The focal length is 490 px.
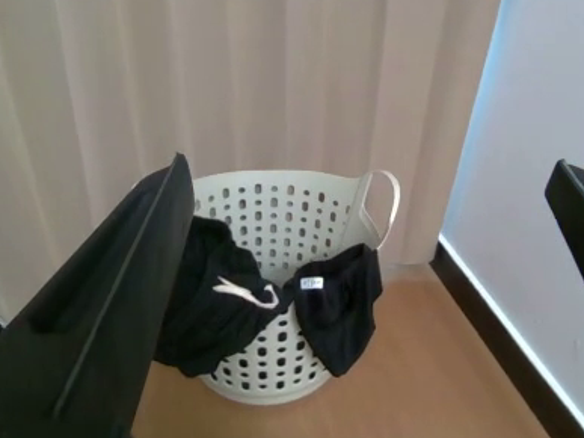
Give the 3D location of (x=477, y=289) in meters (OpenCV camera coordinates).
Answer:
(0.439, 0.166, 1.131)

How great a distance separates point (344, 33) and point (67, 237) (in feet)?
2.26

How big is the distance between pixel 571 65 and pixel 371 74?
0.35m

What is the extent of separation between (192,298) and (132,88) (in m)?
0.40

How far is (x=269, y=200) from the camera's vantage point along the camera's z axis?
1.09 metres

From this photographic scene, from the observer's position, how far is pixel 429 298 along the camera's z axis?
122.3 centimetres

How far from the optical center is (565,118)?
0.81 metres

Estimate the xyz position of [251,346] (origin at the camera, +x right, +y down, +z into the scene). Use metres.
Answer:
(-0.065, 0.211, 0.830)

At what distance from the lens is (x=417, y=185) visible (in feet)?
3.72

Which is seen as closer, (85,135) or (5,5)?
(5,5)

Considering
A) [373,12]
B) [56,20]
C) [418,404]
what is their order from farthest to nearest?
[418,404] > [373,12] > [56,20]

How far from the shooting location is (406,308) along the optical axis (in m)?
1.19

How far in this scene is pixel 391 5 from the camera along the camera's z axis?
85.8cm

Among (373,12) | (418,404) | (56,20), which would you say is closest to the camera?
(56,20)

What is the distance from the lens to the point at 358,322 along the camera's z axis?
75.6cm

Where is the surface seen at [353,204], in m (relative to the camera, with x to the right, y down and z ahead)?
(0.129, -0.029, 1.004)

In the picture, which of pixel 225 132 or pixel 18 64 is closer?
pixel 18 64

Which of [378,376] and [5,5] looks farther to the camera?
[378,376]

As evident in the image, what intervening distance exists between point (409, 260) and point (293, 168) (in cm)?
42.9

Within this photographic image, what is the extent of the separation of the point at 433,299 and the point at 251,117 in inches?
25.35

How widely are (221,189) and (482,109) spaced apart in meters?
0.58

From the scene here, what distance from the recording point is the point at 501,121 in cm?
96.6

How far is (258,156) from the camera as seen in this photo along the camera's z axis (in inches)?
40.69
